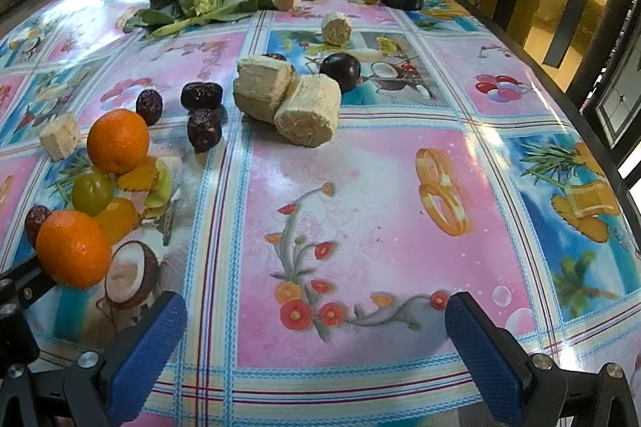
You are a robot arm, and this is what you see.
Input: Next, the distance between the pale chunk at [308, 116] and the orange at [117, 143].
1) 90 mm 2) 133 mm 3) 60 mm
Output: 1)
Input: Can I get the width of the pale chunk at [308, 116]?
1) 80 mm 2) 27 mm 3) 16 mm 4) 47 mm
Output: 2)
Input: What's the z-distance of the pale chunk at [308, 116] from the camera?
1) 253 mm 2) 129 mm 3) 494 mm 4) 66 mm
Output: 2)
